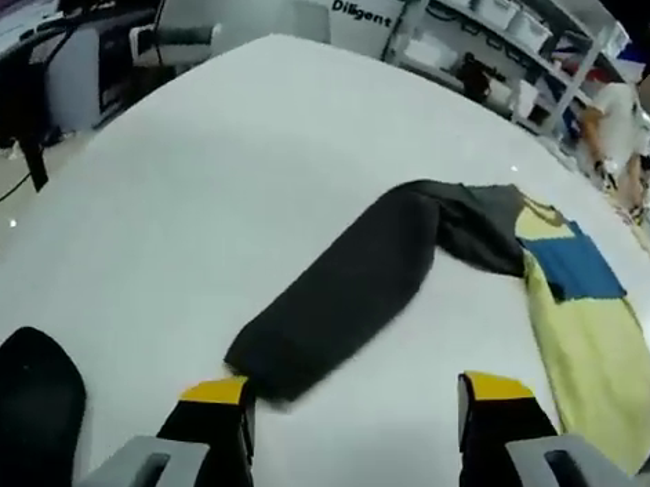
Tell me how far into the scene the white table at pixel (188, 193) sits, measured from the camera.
20.0 centimetres

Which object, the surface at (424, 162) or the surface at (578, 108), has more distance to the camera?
the surface at (578, 108)

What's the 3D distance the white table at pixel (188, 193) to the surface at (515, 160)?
64.2 centimetres

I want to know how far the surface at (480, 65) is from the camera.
215.3 centimetres

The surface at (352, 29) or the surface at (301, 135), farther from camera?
the surface at (352, 29)

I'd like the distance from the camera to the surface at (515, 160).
53.8 centimetres

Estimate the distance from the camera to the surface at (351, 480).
10.2 centimetres

